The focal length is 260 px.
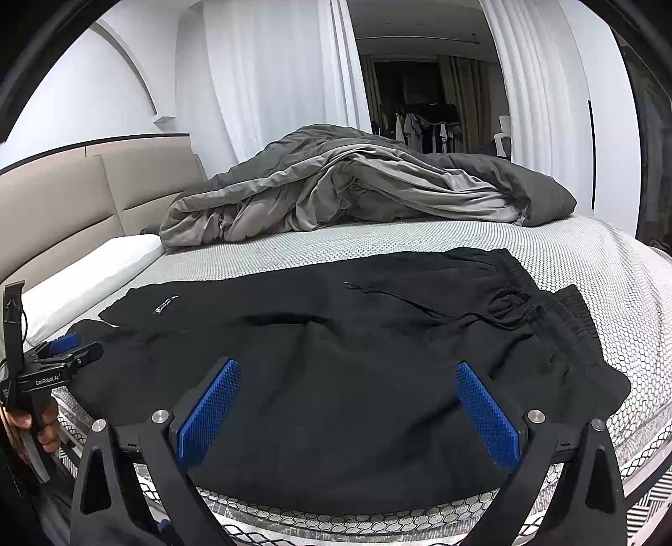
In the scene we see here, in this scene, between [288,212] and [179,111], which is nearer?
[288,212]

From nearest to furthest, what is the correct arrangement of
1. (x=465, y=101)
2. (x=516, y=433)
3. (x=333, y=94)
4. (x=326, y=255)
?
(x=516, y=433), (x=326, y=255), (x=333, y=94), (x=465, y=101)

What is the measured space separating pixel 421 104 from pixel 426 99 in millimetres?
183

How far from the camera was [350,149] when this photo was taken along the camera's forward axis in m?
0.695

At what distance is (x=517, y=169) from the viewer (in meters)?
0.610

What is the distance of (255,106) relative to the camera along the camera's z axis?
1.693m

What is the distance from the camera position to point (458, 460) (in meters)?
0.115

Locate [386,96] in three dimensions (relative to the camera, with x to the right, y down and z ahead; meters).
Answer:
(0.622, -2.783, 3.043)

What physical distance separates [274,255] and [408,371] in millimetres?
523

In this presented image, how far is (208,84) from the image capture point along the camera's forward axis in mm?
1495

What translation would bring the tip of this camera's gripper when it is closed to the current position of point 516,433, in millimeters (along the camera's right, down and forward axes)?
(53, 11, -71)

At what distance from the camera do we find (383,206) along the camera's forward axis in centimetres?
77.6

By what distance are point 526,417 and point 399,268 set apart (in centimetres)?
33.9

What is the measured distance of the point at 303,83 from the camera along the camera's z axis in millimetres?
1590

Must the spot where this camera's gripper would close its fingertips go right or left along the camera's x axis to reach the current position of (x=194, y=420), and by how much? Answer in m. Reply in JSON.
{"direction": "left", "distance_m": 0.053}

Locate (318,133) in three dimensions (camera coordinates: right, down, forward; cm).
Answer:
(-9.0, -53.3, 79.7)

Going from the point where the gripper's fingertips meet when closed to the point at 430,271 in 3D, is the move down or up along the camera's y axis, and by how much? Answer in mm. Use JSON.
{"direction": "up", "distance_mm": 55}

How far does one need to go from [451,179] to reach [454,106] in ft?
11.597

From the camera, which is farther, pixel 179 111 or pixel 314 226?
pixel 179 111

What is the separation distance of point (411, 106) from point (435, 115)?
379mm

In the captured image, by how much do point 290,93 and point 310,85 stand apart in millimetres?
181

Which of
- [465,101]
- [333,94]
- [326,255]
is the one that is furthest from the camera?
[465,101]

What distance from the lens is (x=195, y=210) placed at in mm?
770

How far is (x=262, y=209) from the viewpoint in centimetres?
77.6

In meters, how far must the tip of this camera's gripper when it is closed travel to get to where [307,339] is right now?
0.128

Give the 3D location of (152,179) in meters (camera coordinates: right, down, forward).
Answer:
(-1.300, -0.716, 1.286)

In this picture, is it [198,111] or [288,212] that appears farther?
[198,111]
